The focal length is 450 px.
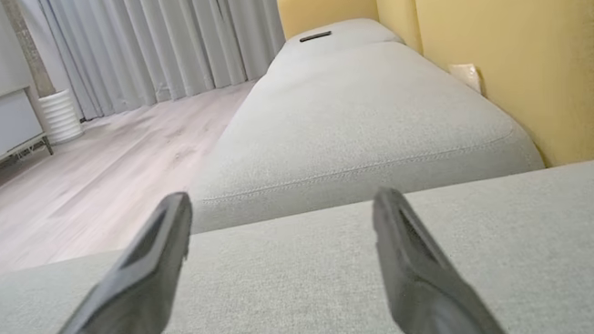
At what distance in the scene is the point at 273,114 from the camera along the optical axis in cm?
95.5

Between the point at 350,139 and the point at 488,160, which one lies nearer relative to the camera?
the point at 488,160

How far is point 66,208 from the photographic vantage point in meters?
1.870

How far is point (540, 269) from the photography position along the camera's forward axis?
0.305 meters

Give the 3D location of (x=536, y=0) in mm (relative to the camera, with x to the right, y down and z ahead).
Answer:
(328, -229, 629)

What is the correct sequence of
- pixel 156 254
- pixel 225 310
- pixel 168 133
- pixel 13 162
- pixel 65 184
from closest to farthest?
1. pixel 156 254
2. pixel 225 310
3. pixel 65 184
4. pixel 168 133
5. pixel 13 162

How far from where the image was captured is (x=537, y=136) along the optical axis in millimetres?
691

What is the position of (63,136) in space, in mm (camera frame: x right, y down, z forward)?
(-1753, -225, 3287)

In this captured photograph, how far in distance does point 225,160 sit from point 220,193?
9.5cm

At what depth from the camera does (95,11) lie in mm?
3755

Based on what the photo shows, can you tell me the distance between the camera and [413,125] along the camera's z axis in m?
0.710

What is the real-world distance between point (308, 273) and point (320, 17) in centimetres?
268.5

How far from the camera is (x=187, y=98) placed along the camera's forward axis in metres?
3.887

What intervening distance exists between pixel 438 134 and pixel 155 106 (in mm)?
3468

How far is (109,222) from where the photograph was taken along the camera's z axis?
63.27 inches

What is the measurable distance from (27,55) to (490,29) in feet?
11.044

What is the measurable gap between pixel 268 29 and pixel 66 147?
72.17 inches

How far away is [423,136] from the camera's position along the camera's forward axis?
682mm

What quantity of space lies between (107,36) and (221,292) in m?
4.003

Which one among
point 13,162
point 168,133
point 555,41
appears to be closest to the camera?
point 555,41

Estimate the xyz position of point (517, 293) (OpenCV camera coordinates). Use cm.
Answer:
(13.8, 8.0, 28.8)

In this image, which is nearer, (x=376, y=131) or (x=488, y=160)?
(x=488, y=160)

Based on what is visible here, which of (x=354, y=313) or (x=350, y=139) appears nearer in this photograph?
(x=354, y=313)
